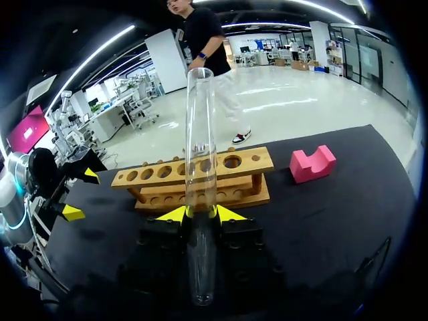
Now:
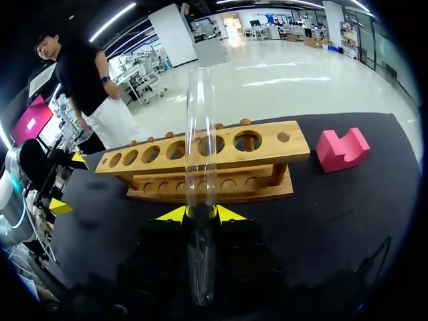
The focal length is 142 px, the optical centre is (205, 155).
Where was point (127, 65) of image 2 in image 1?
[121, 88]
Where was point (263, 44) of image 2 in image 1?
[252, 70]
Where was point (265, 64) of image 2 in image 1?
[254, 91]
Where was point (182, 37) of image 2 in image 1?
[175, 63]
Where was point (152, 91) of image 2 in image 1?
[144, 117]
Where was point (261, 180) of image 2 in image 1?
[245, 191]
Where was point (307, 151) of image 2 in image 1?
[271, 165]
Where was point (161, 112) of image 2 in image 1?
[153, 138]
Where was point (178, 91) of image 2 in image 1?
[170, 118]
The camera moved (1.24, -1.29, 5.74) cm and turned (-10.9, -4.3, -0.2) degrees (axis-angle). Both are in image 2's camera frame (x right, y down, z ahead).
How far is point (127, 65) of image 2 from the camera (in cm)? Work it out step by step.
Match in image 1: (121, 88)
Lens distortion: too large to triangulate
Estimated depth ≈ 331.7 cm
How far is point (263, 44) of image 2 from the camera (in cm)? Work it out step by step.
Match in image 1: (252, 70)
Lens distortion: too large to triangulate
Estimated depth ≈ 344.6 cm
